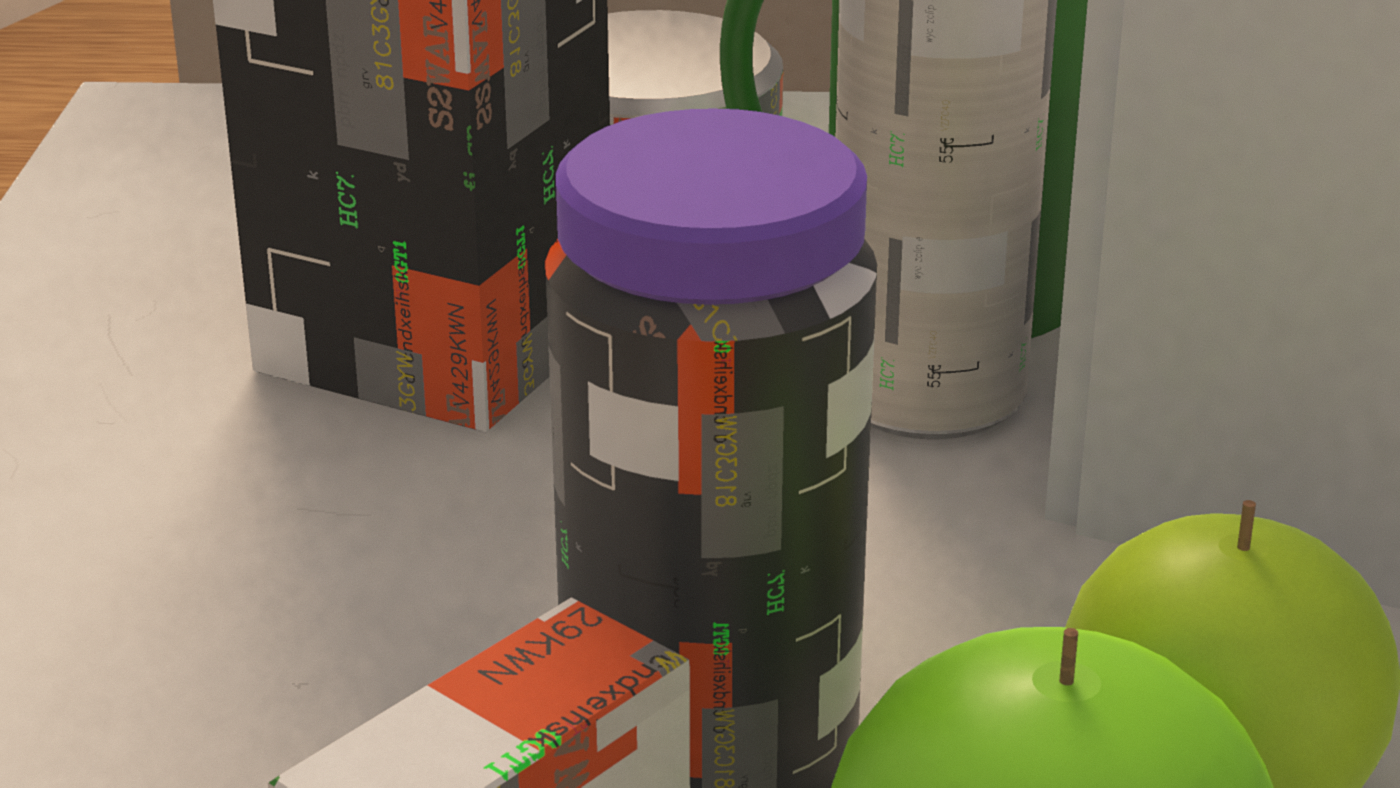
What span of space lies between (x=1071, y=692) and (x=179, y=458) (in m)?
0.29

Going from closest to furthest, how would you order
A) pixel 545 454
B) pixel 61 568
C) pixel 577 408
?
pixel 577 408
pixel 61 568
pixel 545 454

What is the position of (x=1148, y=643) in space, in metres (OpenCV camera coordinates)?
(0.086, 0.048, 0.455)

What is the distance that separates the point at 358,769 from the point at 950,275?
25.8cm

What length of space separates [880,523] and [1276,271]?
0.12 m

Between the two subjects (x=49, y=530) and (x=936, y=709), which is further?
(x=49, y=530)

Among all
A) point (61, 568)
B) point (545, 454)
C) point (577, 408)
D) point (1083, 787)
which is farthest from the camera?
point (545, 454)

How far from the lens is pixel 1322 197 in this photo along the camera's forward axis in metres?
0.52

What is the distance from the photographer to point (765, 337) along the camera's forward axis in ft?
1.39

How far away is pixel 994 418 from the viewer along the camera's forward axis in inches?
24.41

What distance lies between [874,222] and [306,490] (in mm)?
158

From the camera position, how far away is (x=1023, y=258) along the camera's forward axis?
0.60m

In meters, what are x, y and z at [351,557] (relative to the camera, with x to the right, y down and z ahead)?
(-0.084, 0.039, 0.574)

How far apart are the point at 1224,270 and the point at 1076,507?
78mm

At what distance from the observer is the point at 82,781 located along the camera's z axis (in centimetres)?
50.0

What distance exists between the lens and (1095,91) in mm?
531

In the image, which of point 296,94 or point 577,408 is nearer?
point 577,408

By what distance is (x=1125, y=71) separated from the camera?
52.2cm

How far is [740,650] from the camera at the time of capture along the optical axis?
0.46m

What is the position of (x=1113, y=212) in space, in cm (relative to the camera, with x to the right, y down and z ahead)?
(9.4, -4.1, 53.9)

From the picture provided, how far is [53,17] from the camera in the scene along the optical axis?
11.093ft

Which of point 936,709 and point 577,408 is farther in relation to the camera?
point 577,408

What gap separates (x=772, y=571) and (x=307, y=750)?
0.404 ft
